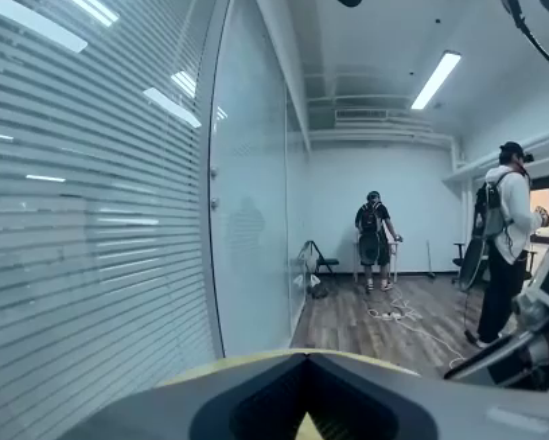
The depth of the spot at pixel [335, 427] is 0.058 meters.
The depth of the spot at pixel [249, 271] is 0.888 meters.
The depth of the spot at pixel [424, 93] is 2.406 meters.
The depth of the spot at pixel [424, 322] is 1.596 meters.
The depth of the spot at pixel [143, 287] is 0.369 meters.
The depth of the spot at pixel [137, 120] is 0.371 meters.
